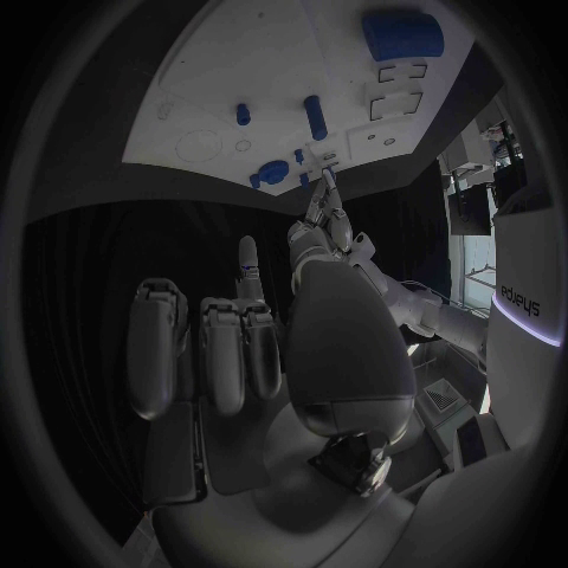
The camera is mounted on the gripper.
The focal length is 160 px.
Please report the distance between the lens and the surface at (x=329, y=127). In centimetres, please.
18.6 centimetres
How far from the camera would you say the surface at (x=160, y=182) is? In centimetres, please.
20.1 centimetres
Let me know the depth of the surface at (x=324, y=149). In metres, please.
0.236 metres
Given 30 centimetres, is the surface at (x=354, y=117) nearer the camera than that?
yep
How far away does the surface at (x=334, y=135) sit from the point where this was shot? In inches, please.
8.0 inches
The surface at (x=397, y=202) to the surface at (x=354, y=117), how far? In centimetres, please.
120.4 centimetres
